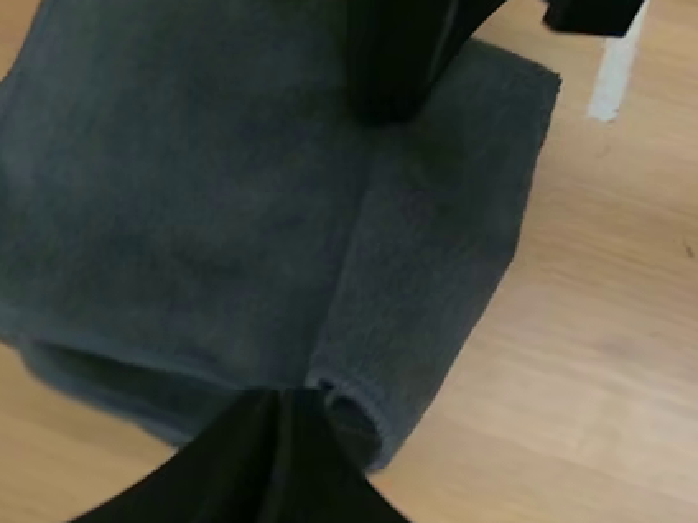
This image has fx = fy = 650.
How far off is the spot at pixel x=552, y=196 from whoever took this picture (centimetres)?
25.6 centimetres.
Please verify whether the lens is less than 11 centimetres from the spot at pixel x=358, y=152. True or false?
False.
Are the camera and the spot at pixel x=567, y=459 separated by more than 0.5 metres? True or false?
False.
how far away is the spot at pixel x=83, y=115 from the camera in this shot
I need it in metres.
0.242 metres.
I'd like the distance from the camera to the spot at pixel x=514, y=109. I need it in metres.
0.249 metres.
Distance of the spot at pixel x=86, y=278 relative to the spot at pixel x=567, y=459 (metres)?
0.183 metres.
